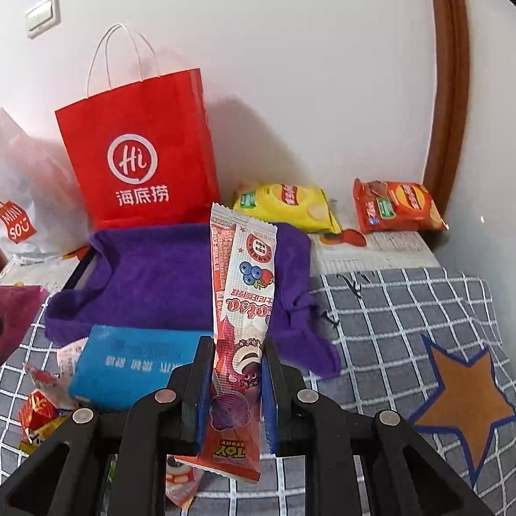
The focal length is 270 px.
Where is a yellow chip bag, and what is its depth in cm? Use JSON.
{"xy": [288, 205], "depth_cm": 43.1}
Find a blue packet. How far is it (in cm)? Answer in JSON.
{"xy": [135, 365], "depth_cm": 22.0}
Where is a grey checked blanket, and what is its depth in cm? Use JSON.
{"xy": [406, 319], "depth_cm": 29.1}
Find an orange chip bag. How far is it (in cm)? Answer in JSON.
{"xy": [395, 208], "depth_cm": 41.8}
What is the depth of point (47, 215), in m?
0.386
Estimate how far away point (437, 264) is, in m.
0.364
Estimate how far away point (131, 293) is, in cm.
36.3
